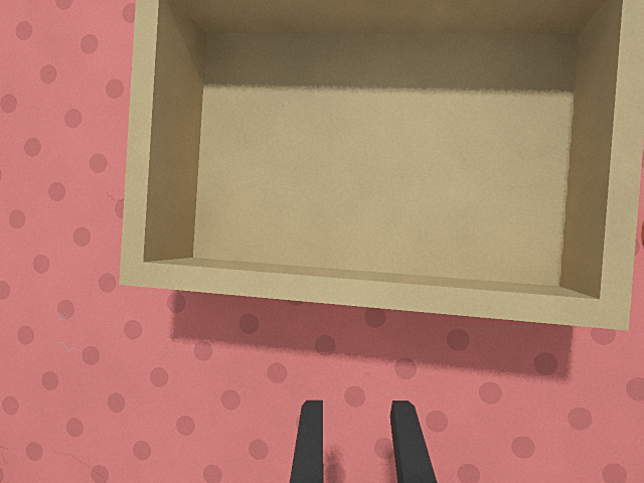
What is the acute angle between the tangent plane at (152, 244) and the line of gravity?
0 degrees.
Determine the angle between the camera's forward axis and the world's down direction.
10 degrees.
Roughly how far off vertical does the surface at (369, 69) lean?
90 degrees.
